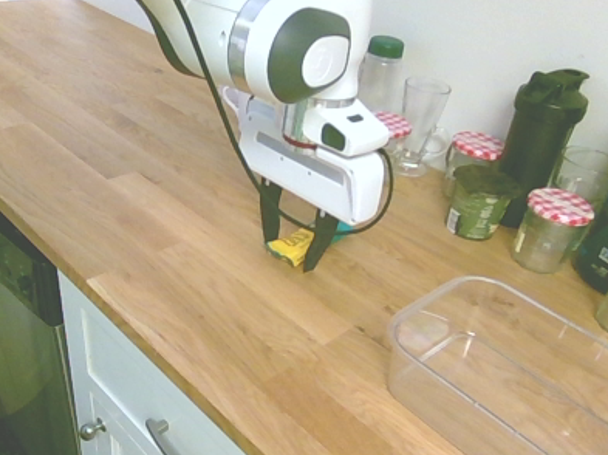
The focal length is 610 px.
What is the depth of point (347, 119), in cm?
63.1
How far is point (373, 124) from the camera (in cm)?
64.1
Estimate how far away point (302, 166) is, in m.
0.690
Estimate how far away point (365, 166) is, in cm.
63.2
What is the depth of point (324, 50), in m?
0.541
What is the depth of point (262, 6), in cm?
52.6
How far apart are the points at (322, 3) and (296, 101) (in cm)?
8.6
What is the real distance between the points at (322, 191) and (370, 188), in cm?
5.8
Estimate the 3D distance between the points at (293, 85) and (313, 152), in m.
0.136
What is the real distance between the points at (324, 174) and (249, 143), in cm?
12.1
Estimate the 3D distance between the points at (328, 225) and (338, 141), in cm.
11.0
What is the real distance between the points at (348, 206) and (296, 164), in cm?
8.5
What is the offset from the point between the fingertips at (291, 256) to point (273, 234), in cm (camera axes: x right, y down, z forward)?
-2.3, -2.9, 1.5
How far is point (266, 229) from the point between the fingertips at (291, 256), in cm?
4.6
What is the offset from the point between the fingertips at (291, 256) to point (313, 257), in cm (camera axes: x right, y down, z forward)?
2.4, 0.4, -4.5
